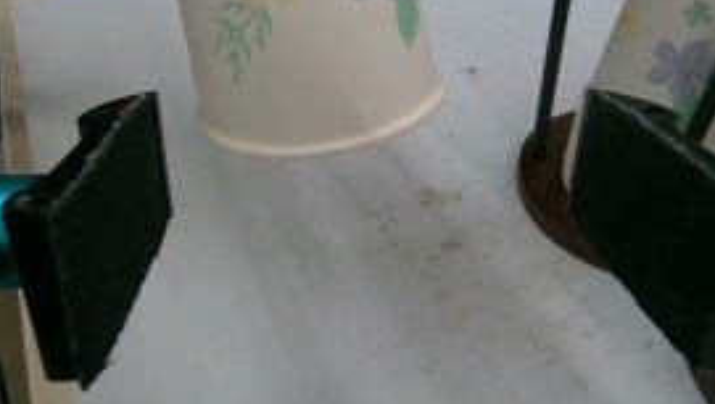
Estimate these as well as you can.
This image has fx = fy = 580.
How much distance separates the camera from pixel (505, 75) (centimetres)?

35.4

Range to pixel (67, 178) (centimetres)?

7.4

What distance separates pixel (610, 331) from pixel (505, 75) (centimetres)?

18.0

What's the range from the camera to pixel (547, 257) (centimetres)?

25.3

